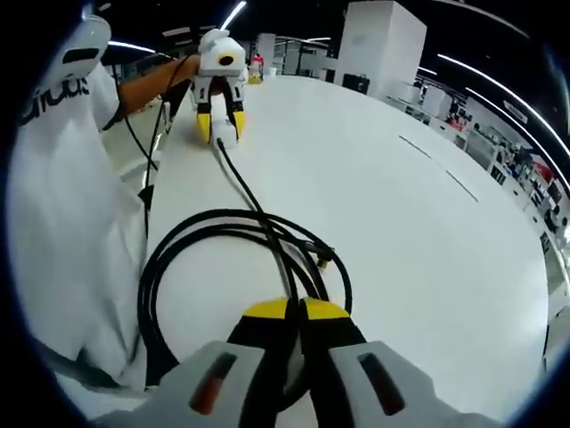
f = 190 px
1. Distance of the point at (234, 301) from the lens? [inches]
4.7 in
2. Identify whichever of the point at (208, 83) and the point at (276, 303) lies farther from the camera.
the point at (208, 83)
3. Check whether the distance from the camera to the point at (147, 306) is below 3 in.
no
